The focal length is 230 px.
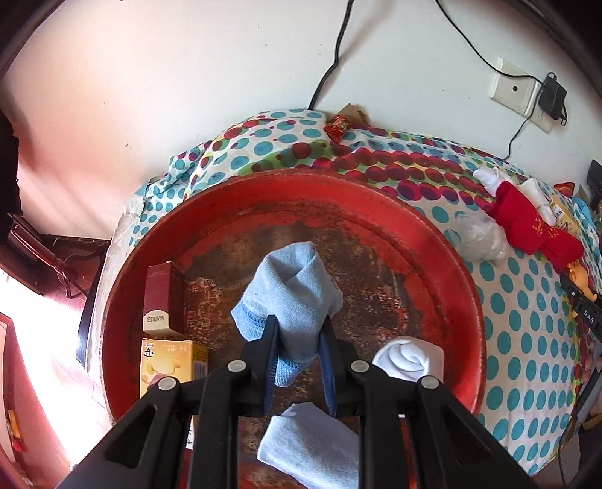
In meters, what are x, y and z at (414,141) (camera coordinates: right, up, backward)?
(0.187, 0.189, -0.297)

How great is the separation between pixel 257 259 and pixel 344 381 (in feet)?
0.518

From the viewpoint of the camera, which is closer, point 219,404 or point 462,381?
point 219,404

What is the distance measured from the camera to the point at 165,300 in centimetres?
16.6

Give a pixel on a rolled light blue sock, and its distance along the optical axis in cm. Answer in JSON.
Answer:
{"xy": [292, 293], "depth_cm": 10.9}

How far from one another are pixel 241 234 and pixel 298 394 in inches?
6.18

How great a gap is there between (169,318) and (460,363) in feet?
0.780

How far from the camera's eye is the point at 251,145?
26.5cm

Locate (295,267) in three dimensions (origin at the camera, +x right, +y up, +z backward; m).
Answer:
(-0.001, -0.004, -0.120)

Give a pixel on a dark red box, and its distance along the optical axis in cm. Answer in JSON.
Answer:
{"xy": [161, 297], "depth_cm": 16.7}

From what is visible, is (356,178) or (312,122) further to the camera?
(312,122)

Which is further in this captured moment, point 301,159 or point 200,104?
point 200,104

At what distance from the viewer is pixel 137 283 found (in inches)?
7.26

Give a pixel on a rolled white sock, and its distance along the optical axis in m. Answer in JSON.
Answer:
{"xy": [408, 357], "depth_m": 0.121}

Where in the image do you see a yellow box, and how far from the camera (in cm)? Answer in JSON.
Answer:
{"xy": [169, 367], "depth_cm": 13.9}

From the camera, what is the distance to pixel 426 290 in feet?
0.609

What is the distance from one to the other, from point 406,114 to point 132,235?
605mm

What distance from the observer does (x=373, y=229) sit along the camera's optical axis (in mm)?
219

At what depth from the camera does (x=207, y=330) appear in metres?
0.183

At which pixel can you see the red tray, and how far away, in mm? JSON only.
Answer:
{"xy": [444, 260], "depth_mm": 167}

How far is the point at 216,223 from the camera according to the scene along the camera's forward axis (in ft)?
0.766

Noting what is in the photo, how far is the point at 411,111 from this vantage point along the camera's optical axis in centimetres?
28.0
